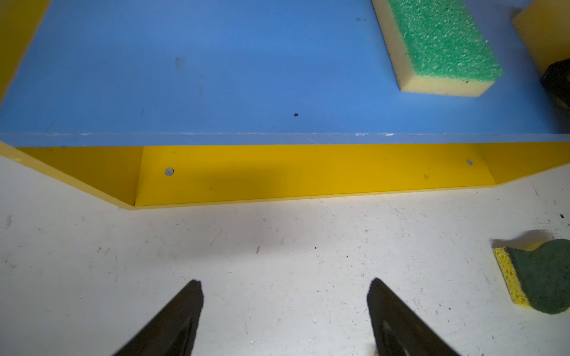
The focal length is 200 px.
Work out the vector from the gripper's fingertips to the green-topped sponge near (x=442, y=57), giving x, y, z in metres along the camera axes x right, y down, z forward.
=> [0.109, -0.125, 0.042]
